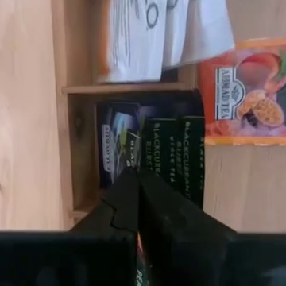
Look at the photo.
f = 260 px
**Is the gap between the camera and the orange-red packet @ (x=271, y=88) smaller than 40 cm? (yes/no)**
yes

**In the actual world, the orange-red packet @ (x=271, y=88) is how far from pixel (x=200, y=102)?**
about 6.4 cm

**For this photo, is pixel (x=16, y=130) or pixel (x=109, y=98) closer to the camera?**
pixel (x=109, y=98)

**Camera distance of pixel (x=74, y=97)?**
about 15.3 cm

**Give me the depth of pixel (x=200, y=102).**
about 12.8 cm

